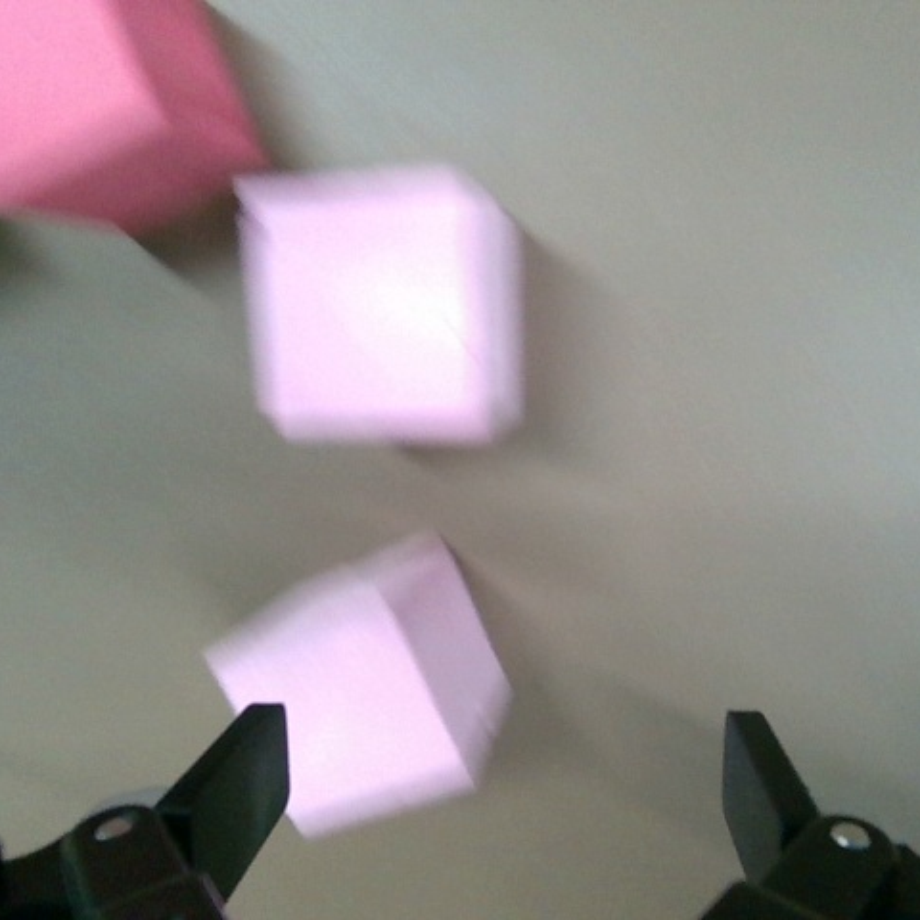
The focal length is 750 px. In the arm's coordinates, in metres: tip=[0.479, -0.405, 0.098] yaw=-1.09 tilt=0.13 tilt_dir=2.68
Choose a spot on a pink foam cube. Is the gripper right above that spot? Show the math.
Pink foam cube: at (361, 685)
Spot straight below the gripper: (557, 592)
Error right in the picture ≈ -0.051 m
Error up in the picture ≈ -0.009 m
Picture right, in the arm's axes = (cos(yaw), sin(yaw)) = (cos(-1.09), sin(-1.09)) = (0.462, -0.887)
Picture up, in the arm's axes = (-sin(yaw), cos(yaw)) = (0.887, 0.462)
Move = error right × picture right + error up × picture up = -0.051 × (0.462, -0.887) + (-0.009) × (0.887, 0.462) = (-0.032, 0.041) m
New position = tip + move = (0.479, -0.405) + (-0.032, 0.041) = (0.447, -0.364) m
Length of the move = √((-0.032)² + 0.041²) = 0.052 m
Lined up (within 0.02 m)? 0.052 ≥ 0.02, so no
